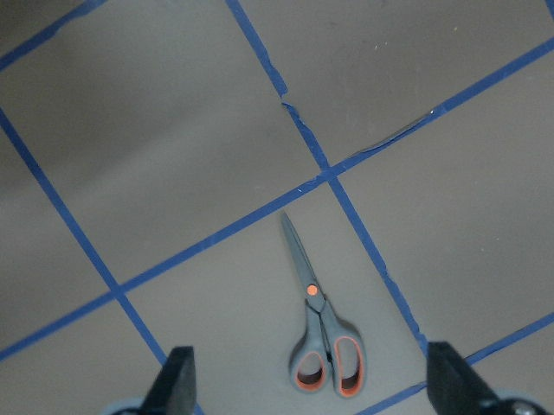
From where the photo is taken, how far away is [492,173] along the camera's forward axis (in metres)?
0.37

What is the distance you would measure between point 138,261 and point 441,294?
0.30 metres

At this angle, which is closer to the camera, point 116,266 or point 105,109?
point 105,109

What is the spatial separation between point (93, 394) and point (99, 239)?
0.17 metres

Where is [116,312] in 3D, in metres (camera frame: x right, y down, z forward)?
(-0.162, 0.104, 0.404)

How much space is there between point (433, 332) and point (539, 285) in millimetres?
112

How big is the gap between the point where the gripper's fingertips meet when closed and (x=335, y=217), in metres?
0.23

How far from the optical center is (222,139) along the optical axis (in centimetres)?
37.2

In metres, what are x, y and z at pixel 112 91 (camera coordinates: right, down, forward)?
(-0.152, -0.108, 0.367)

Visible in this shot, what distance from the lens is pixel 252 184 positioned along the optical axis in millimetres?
379

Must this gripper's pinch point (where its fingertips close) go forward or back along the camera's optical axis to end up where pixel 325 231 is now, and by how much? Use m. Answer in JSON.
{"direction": "forward", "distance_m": 0.225}

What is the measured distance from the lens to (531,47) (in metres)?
0.35

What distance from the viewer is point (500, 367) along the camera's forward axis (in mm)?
406

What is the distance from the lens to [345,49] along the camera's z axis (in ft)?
1.17

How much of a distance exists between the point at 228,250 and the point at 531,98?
1.020ft

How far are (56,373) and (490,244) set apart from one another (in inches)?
17.96

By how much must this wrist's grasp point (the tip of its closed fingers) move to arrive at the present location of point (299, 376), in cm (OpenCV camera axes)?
(0.9, 11.4, 25.1)

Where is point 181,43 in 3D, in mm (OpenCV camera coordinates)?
(-86, -148, 359)

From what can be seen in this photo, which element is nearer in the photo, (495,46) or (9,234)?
(495,46)

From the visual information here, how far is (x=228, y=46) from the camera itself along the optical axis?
0.36 meters

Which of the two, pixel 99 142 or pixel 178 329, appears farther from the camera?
pixel 178 329

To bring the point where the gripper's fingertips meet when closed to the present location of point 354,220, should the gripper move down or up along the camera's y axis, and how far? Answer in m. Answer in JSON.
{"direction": "up", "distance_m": 0.047}

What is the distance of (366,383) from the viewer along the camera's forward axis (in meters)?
0.41

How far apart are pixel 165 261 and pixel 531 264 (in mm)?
355

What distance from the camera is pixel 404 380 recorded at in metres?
0.41
